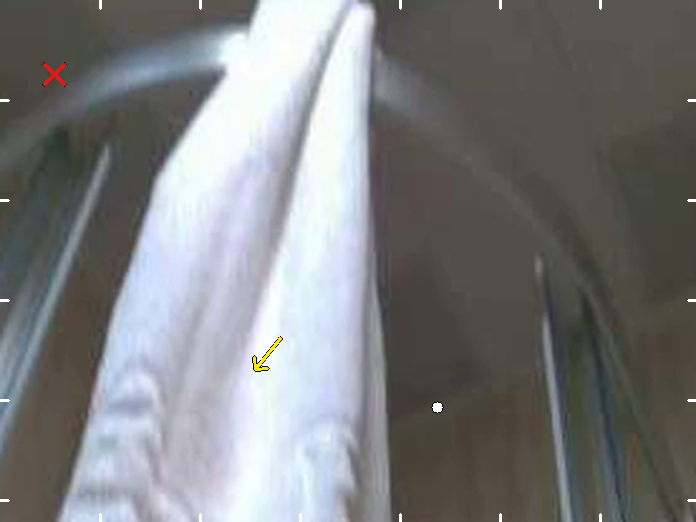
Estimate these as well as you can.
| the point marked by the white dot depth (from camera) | 163 cm |
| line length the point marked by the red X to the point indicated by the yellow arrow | 99 cm |
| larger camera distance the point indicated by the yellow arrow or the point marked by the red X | the point marked by the red X |
